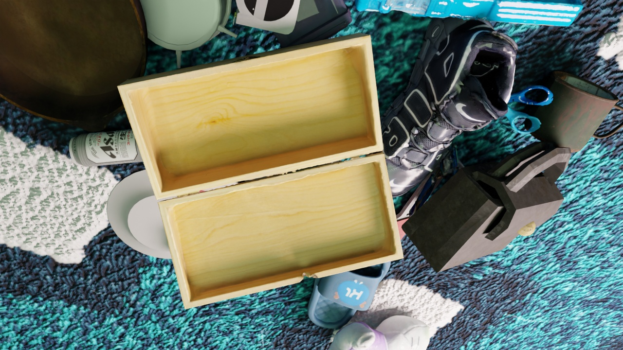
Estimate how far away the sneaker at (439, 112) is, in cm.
52.5
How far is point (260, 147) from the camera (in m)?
0.44
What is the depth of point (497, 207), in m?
0.55
